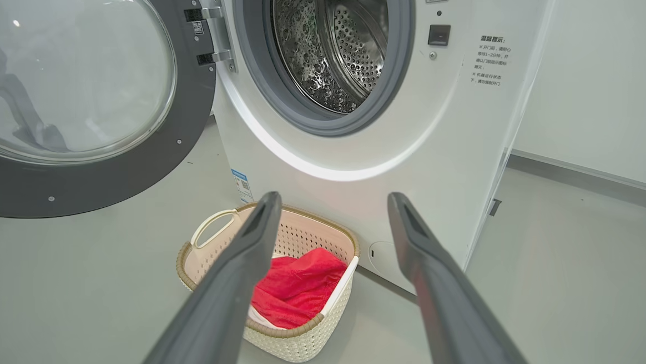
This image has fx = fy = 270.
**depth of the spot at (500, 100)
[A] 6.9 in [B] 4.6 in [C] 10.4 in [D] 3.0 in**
[C] 10.4 in

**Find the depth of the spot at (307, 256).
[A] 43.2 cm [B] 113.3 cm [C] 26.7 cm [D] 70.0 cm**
[A] 43.2 cm

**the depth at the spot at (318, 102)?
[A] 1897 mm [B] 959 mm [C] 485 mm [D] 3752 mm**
[C] 485 mm

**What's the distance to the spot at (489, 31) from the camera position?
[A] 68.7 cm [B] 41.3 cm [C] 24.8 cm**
[C] 24.8 cm

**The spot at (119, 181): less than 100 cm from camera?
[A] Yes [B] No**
[A] Yes

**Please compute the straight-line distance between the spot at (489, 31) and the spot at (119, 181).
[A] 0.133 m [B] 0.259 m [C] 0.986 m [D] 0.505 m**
[D] 0.505 m

